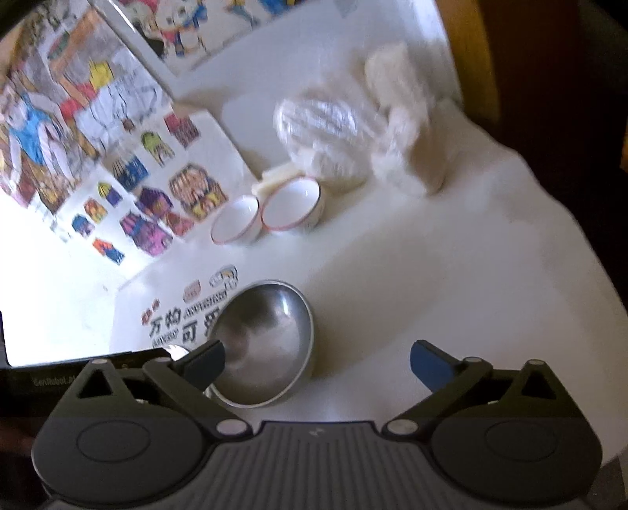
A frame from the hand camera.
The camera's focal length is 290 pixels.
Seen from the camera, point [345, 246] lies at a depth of 13 inches.
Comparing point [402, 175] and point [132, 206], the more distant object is point [132, 206].
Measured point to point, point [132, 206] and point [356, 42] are 18 inches apart.
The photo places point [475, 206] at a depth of 11 inches.
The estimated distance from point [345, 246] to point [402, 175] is 4 inches.
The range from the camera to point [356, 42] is 13 inches.
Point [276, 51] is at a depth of 12 inches.
